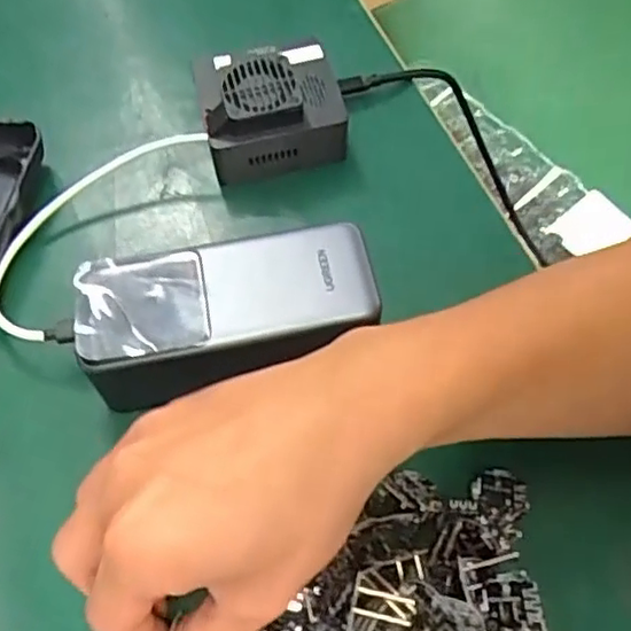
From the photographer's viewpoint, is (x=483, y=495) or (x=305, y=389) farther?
(x=483, y=495)

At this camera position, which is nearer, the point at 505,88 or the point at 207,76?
the point at 207,76

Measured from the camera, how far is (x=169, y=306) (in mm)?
307

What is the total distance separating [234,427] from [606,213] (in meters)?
0.83

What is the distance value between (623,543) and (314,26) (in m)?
0.57

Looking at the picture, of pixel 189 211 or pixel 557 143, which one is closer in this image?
pixel 189 211

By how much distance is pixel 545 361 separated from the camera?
266 mm

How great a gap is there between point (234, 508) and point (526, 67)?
1335 mm

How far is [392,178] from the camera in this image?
45.5 cm

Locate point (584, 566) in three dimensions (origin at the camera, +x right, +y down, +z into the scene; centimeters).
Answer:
(11.3, 10.5, 30.9)

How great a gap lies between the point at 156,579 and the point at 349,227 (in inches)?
6.72

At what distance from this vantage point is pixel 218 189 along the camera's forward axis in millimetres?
402

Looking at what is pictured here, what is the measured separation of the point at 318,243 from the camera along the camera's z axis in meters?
0.32

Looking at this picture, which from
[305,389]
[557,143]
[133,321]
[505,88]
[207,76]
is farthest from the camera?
[557,143]

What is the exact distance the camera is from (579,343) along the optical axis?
0.28 metres

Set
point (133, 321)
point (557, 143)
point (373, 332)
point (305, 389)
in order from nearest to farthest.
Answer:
point (305, 389), point (373, 332), point (133, 321), point (557, 143)

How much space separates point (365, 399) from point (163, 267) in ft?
0.42

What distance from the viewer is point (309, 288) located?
31.3cm

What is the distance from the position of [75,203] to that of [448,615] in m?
0.28

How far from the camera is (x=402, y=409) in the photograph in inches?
9.16

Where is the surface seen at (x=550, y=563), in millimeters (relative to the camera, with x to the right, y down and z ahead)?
(99, 105, 310)

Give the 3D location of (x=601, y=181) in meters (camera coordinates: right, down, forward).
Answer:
(0.751, -0.352, 1.865)

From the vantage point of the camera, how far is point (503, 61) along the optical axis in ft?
4.26
